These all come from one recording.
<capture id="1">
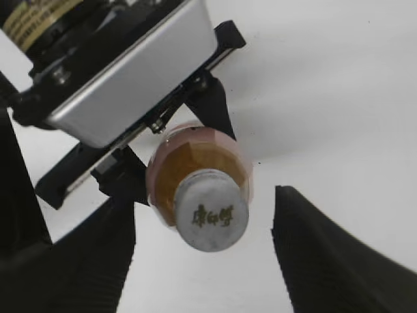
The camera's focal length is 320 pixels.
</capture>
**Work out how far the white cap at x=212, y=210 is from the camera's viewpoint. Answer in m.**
0.100 meters

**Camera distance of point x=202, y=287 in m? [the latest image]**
0.342 meters

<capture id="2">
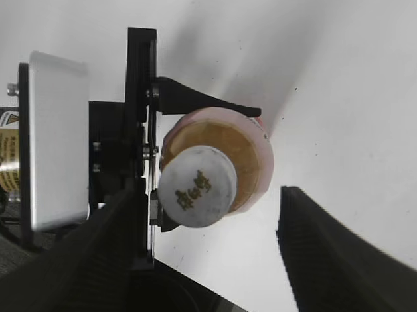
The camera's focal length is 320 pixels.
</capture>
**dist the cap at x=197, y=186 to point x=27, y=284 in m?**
0.050 meters

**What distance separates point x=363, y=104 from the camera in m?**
0.294 meters

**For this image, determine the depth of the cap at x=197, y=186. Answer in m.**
0.101 meters

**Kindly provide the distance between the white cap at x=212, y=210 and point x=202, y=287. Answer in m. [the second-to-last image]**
0.275 meters

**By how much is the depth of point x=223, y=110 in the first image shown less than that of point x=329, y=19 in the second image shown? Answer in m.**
0.115 meters

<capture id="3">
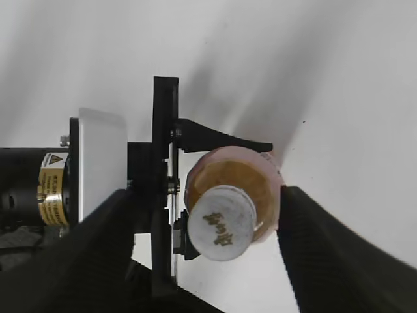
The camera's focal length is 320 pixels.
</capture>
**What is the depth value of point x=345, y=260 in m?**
0.073 meters

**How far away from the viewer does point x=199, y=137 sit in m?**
0.187 meters

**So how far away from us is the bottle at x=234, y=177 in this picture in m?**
0.148 meters

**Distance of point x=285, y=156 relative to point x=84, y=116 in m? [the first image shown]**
0.258 meters

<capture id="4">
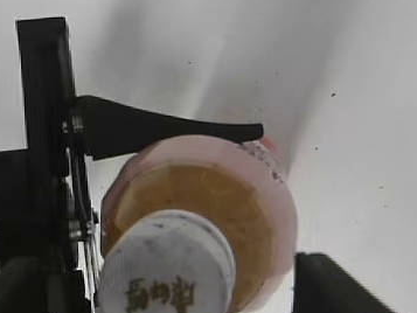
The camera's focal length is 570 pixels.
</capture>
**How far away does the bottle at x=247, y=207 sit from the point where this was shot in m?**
0.135 meters

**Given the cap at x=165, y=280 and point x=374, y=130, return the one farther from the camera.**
Point x=374, y=130

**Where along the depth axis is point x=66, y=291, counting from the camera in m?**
0.168 meters

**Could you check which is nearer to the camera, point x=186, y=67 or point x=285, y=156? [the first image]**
Point x=186, y=67

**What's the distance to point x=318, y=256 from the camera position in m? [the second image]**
0.085 meters

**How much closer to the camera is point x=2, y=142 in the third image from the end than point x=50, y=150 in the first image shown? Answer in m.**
0.156 meters

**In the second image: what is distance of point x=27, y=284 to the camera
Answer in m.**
0.067 meters

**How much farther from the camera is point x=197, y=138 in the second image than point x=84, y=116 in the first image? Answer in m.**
0.042 meters

